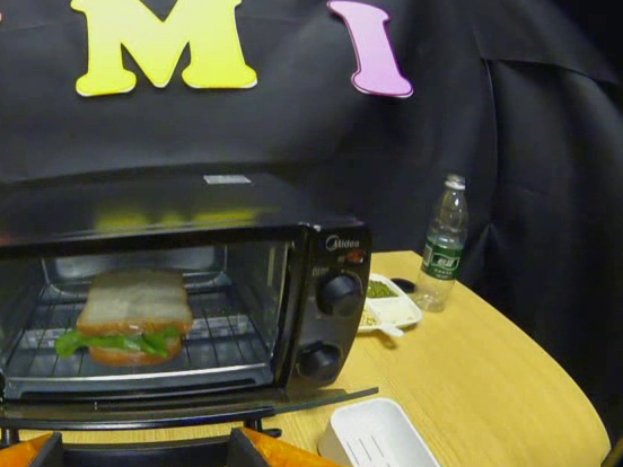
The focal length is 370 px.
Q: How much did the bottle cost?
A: The photo can't show that.
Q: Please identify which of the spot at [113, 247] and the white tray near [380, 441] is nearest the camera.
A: The spot at [113, 247]
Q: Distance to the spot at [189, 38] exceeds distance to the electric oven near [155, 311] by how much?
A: 0.299 metres
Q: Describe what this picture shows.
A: A black toaster oven with a sandwich inside sits on a wooden table, with white containers and a plastic bottle nearby and colourful letters on a dark cloth behind.
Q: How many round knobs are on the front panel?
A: Two.
